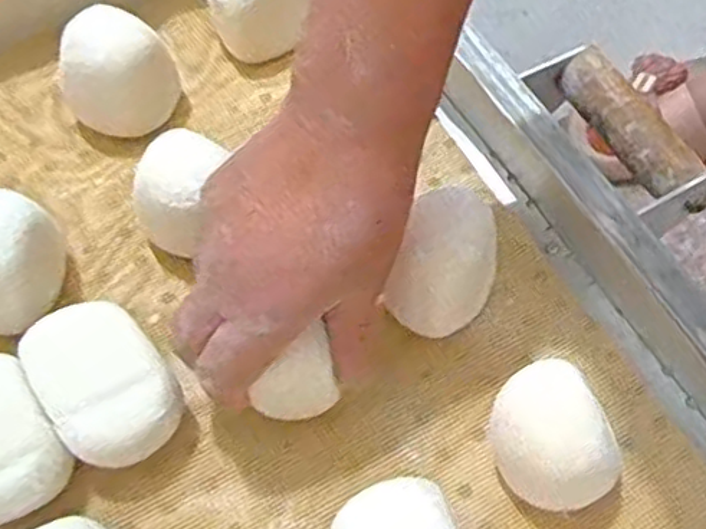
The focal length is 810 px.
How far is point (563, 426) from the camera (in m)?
0.339
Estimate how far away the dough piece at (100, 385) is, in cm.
36.9
